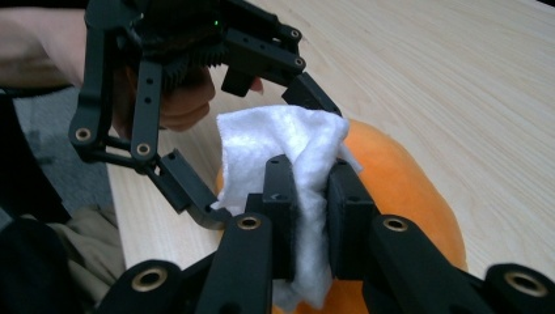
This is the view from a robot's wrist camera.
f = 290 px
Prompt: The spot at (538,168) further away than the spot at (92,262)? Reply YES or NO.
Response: NO.

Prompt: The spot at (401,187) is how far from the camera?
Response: Approximately 0.11 meters.

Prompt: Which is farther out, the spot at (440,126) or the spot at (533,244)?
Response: The spot at (440,126).

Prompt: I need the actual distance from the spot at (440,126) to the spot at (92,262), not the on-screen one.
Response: Approximately 0.38 meters.

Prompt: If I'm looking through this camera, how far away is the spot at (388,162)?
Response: Approximately 0.12 meters.

